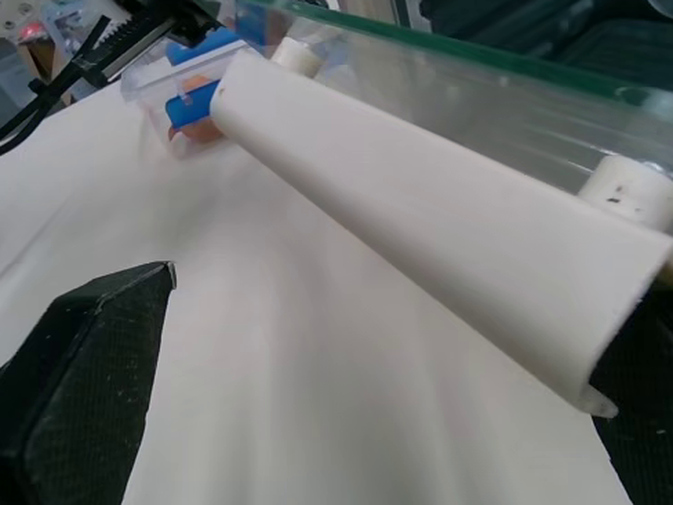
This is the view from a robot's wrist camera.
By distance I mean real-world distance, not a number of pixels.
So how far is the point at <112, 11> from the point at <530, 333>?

20.7 centimeters

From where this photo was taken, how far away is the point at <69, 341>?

6.7 centimeters

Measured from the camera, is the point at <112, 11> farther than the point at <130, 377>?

yes

